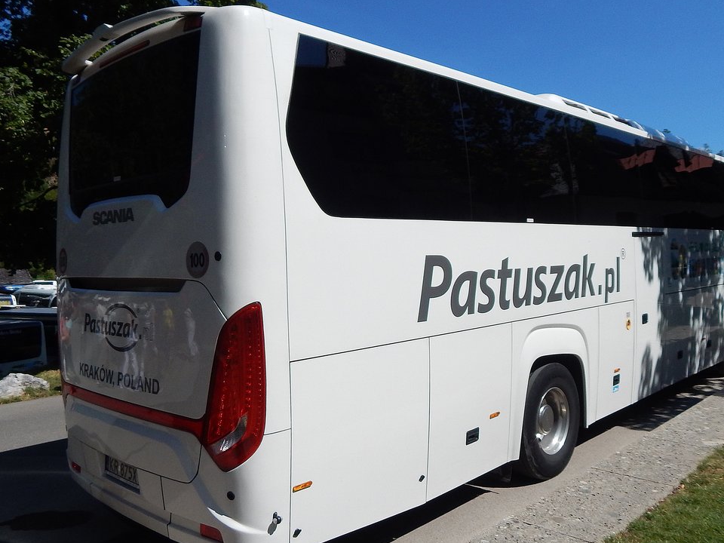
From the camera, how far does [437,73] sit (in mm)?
4743

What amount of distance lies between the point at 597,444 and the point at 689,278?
277 cm

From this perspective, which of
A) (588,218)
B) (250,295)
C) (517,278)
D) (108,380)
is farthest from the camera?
(588,218)

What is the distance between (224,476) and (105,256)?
1692 millimetres

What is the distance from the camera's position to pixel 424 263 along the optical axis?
14.3ft

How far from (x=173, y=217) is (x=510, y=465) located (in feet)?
11.6

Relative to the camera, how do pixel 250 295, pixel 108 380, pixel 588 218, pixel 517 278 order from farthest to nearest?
pixel 588 218, pixel 517 278, pixel 108 380, pixel 250 295

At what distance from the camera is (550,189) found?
5794 mm

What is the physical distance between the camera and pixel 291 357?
139 inches

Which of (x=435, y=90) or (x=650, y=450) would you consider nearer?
(x=435, y=90)

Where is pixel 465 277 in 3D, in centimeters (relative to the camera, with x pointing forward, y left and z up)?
(469, -75, -5)

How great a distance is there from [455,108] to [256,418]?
2763mm

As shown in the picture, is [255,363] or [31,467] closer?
[255,363]

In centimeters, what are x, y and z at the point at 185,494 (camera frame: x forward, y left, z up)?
(359, 97, -122)

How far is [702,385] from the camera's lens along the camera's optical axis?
992 cm

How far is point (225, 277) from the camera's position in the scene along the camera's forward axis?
3.38m

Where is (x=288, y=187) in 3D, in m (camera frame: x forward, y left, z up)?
(3.57, 0.40, 0.46)

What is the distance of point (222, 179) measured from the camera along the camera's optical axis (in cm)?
342

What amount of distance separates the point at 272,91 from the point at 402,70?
1229 millimetres

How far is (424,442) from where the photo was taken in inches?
169

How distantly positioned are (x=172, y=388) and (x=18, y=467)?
13.9 ft

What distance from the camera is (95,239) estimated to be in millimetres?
4350

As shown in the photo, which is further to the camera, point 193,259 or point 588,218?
point 588,218
